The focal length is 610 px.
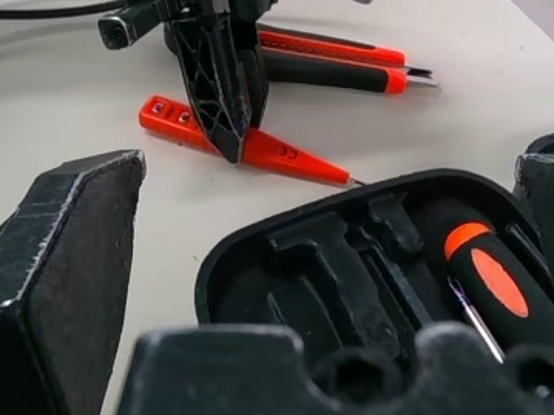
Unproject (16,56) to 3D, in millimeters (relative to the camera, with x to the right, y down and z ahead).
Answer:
(-144, -84, 334)

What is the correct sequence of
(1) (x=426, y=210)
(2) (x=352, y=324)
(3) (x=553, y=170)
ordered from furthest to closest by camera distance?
(1) (x=426, y=210)
(2) (x=352, y=324)
(3) (x=553, y=170)

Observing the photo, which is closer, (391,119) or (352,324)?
(352,324)

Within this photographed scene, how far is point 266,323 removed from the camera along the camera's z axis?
0.232 metres

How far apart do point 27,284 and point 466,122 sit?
286mm

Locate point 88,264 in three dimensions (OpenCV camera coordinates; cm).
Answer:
(-2.3, 0.7, 7.5)

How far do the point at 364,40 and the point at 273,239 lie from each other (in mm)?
172

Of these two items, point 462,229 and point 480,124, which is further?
point 480,124

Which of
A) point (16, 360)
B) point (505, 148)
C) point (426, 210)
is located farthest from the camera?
point (505, 148)

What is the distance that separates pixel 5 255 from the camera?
0.214 feet

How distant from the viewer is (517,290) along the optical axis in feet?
0.744

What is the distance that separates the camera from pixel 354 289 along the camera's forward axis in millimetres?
225

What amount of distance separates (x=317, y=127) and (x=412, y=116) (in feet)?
0.170

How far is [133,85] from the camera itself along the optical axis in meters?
0.323

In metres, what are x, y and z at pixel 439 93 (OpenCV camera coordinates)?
(0.089, -0.063, 0.329)

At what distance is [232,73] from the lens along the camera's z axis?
257 millimetres

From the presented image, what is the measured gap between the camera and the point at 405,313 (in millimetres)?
234

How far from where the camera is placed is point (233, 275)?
0.234m

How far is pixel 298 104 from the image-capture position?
320mm

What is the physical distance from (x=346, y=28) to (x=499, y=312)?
0.206 meters

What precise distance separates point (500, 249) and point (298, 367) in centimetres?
20.6

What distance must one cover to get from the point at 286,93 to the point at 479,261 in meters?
0.142

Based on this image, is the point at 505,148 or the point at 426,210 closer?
the point at 426,210
